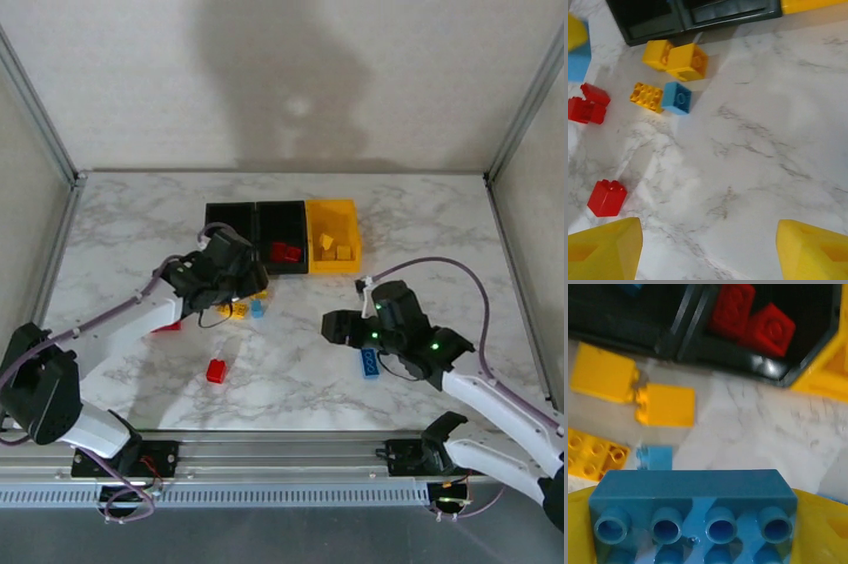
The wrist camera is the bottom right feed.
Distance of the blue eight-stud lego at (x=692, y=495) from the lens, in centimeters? 7.5 cm
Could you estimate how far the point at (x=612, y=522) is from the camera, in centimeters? 7.3 cm
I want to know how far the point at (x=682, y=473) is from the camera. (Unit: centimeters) 8.9 cm
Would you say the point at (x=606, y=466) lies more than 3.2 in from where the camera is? yes
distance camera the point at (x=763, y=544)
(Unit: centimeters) 8.1 cm
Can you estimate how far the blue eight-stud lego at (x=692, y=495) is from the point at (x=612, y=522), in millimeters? 26 mm
